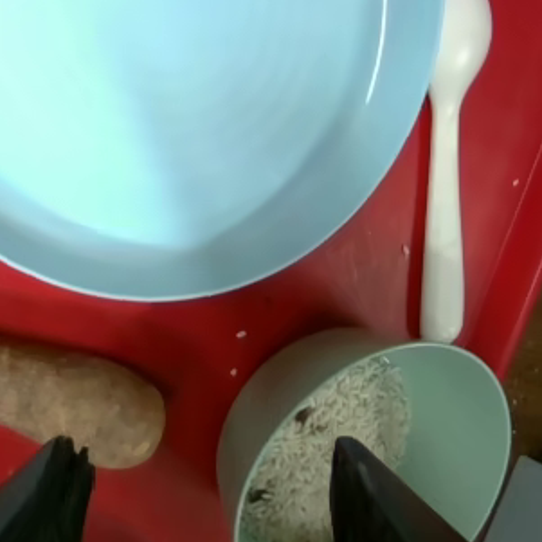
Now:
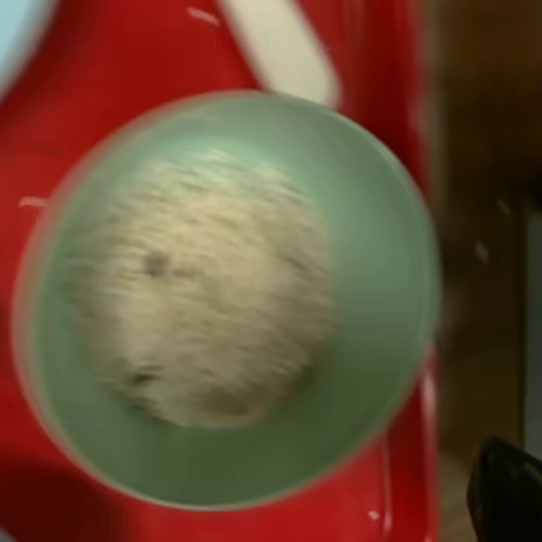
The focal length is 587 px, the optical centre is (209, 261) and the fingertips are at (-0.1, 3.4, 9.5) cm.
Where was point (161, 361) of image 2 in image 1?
[275, 488]
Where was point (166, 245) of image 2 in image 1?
[316, 403]
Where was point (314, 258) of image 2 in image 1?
[393, 441]
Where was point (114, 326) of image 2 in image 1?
[259, 450]
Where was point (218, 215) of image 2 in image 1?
[357, 394]
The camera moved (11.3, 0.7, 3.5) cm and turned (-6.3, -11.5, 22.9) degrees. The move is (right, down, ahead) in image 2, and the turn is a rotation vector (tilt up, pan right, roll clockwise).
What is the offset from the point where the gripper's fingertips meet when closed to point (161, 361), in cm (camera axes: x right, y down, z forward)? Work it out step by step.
In image 1: (275, 488)
Lens distortion: small
Corrected for the turn = (275, 488) rotated by (6.3, 11.5, -22.9) degrees = (466, 361)
Shift in x = 466 - 161 = 305 px
Pixels from centre = 466 - 209 = 257 px
Depth = (focal length × move right - pixels from centre × move ahead) / shift = (587 × 11.3 - 257 × 3.5) / 305 = (6633.1 - 899.5) / 305 = 5733.6 / 305 = 18.8 cm
Right of the camera = (x - centre x) × depth / focal length = (161 - 209) × 18.8 / 587 = -1.5 cm
Down from the camera = (y - centre y) × depth / focal length = (361 - 261) × 18.8 / 587 = 3.2 cm
Offset = (right, down, depth) - fingertips = (-1.5, 3.2, 18.8) - (-0.1, 3.4, 9.5) = (-1.4, -0.2, 9.3) cm
Would the fingertips close on that exact spot? no
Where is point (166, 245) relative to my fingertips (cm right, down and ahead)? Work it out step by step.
In image 1: (316, 403)
Lens distortion: small
Corrected for the turn = (316, 403) rotated by (6.3, 11.5, -22.9) degrees = (476, 266)
Shift in x = 476 - 166 = 310 px
Pixels from centre = 476 - 209 = 267 px
Depth = (focal length × move right - pixels from centre × move ahead) / shift = (587 × 11.3 - 267 × 3.5) / 310 = (6633.1 - 934.5) / 310 = 5698.6 / 310 = 18.4 cm
Right of the camera = (x - centre x) × depth / focal length = (166 - 209) × 18.4 / 587 = -1.3 cm
Down from the camera = (y - centre y) × depth / focal length = (245 - 261) × 18.4 / 587 = -0.5 cm
Offset = (right, down, depth) - fingertips = (-1.3, -0.5, 18.4) - (-0.1, 3.4, 9.5) = (-1.2, -3.9, 8.9) cm
Would the fingertips close on that exact spot? no
